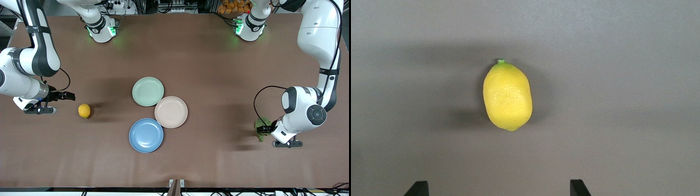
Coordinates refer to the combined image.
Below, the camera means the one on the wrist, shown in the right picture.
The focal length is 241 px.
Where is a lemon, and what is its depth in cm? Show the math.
Location: (507, 96)
Opposite edges: (501, 59), (512, 131)
Apparent size = sqrt((512 - 501)^2 + (131 - 59)^2) = 73 px
Actual size: about 9.2 cm
Depth = focal length * actual size / apparent size = 241 * 9.2 / 73 = 30.4 cm
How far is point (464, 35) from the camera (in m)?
0.320
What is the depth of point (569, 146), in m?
0.362
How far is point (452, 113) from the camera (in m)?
0.351
